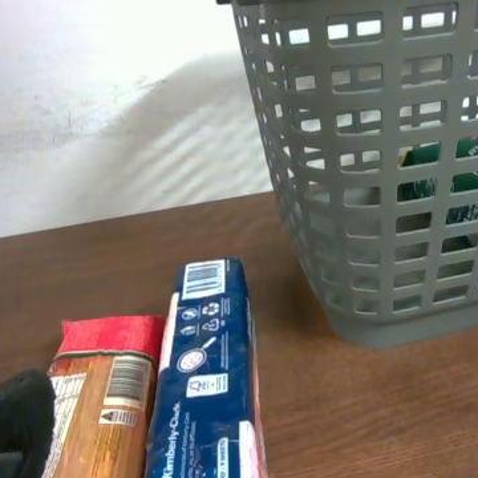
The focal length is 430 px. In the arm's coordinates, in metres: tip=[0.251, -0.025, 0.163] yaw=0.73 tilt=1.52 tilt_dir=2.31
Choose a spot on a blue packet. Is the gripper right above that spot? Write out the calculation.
Blue packet: pixel (202, 372)
Spot straight below the gripper: below the image
Gap right in the image ≈ -0.059 m
Gap up in the image ≈ 0.106 m
Image right, in the arm's axes = (cos(yaw), sin(yaw)) = (cos(0.73), sin(0.73)) = (0.745, 0.667)
Image up, in the arm's axes = (-sin(yaw), cos(yaw)) = (-0.667, 0.745)
Move = gap right × image right + gap up × image up = -0.059 × (0.745, 0.667) + 0.106 × (-0.667, 0.745) = (-0.115, 0.040) m
New position = tip + move = (0.251, -0.025) + (-0.115, 0.040) = (0.136, 0.015) m
Distance to move = √((-0.115)² + 0.040²) = 0.122 m
Lined up (within 0.02 m)? 0.122 ≥ 0.02, so no
